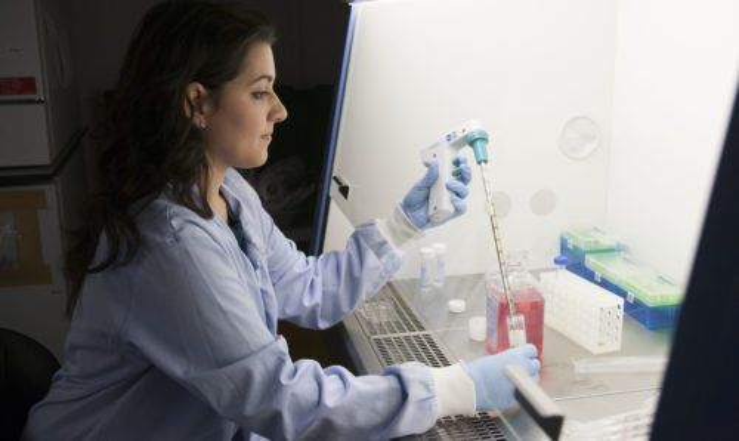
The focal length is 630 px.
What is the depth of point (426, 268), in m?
1.648
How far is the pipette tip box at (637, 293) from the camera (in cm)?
136.4
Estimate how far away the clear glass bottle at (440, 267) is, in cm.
165.6
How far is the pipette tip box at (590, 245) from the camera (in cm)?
156.3
